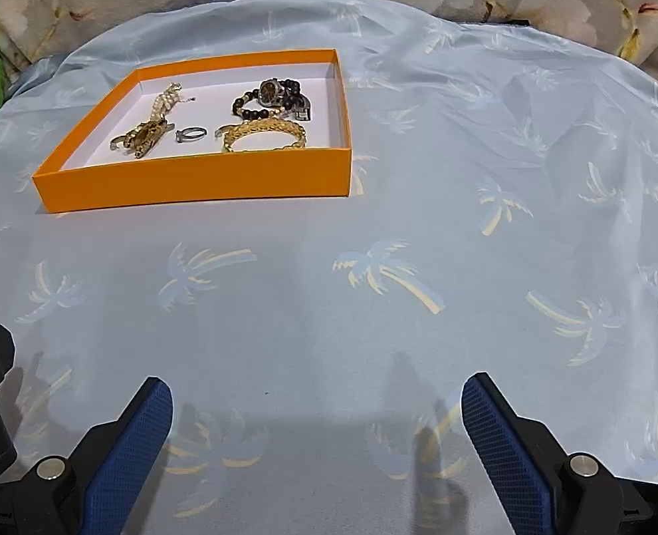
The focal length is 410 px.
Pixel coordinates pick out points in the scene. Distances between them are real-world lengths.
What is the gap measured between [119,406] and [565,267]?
22.2cm

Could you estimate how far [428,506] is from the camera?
0.116m

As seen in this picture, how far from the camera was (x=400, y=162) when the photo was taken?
0.268 m

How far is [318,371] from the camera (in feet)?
0.512

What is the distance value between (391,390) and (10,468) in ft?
0.521

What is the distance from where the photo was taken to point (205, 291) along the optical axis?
0.610 feet

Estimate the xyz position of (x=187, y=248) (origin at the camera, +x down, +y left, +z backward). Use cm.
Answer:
(-1.0, 7.4, -20.7)

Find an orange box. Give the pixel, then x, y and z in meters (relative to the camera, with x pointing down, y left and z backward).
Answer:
(195, 179), at (-0.051, 0.077, -0.226)

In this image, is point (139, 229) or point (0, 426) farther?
point (139, 229)

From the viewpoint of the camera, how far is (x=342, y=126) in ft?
0.879

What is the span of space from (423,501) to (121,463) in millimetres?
94

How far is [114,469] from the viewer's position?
7.2cm

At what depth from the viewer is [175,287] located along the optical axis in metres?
0.187

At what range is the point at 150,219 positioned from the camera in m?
0.226

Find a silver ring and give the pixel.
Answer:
(189, 134)

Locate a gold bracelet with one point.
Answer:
[264, 134]

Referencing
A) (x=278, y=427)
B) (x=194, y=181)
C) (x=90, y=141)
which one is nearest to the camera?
(x=278, y=427)

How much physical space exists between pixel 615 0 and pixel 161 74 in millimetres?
586

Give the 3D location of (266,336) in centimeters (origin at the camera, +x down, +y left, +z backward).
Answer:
(2.9, 2.6, -16.8)

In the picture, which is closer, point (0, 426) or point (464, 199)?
point (0, 426)

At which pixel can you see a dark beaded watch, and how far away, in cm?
[274,94], 32.4 cm
